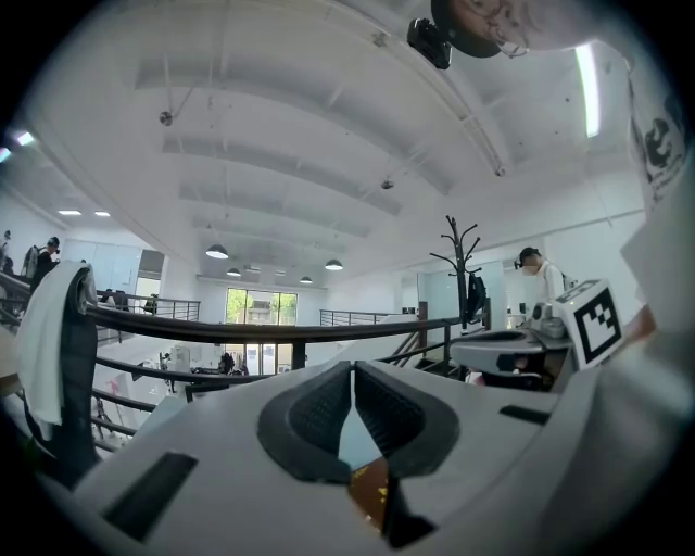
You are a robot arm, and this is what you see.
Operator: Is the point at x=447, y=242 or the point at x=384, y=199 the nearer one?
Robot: point at x=447, y=242
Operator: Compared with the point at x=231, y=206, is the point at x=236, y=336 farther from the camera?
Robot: No.
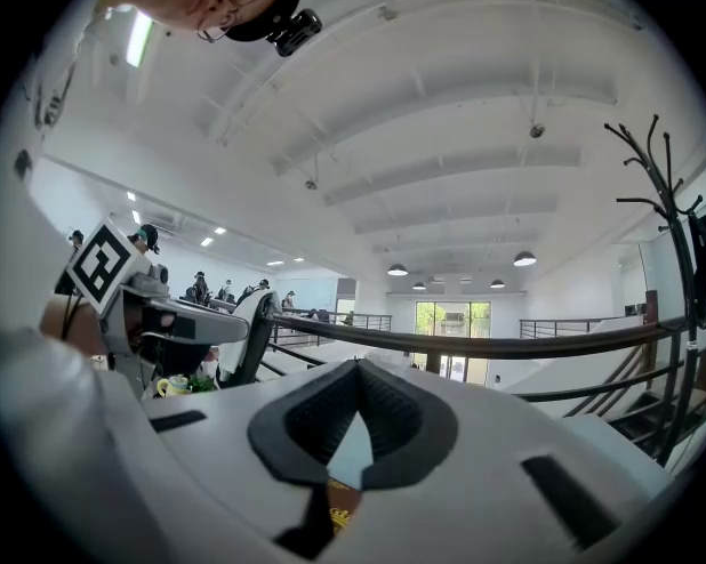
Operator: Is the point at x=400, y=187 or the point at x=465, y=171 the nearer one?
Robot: point at x=465, y=171
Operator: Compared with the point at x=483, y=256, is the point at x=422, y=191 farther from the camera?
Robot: No.
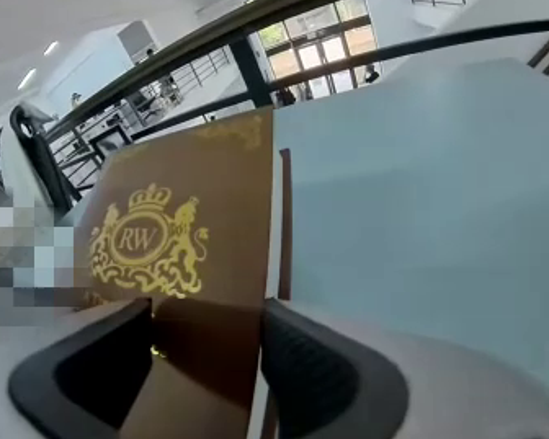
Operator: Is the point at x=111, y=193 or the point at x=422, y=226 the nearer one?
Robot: point at x=111, y=193
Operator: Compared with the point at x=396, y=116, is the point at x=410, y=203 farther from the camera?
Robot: No.
